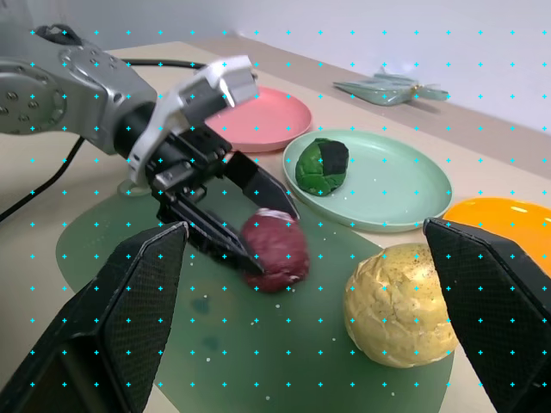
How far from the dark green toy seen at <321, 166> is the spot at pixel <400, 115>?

32.8 cm

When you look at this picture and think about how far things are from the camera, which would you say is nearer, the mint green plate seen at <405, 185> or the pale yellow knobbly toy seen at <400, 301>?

The pale yellow knobbly toy

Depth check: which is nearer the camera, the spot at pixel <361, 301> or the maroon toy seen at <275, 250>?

The spot at pixel <361, 301>

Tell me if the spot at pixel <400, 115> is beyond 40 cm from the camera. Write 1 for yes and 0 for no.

1

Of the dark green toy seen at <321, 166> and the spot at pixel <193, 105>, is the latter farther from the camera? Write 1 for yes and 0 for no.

0

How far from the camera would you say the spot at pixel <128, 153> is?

24.4 cm

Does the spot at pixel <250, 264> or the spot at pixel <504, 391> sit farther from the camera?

The spot at pixel <250, 264>

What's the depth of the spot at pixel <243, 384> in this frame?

20.8 cm

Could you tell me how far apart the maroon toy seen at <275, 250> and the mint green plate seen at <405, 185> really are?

22.9 cm

